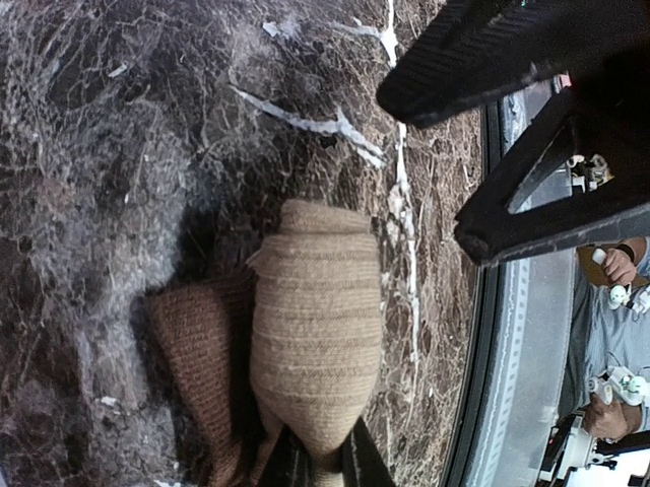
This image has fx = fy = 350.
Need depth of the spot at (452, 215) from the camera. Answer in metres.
0.19 metres

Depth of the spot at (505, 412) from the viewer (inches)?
10 inches

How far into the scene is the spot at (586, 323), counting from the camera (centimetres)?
76 centimetres

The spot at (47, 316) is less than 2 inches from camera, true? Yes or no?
No

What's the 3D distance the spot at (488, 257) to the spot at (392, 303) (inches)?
3 inches

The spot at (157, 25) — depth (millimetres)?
80 millimetres

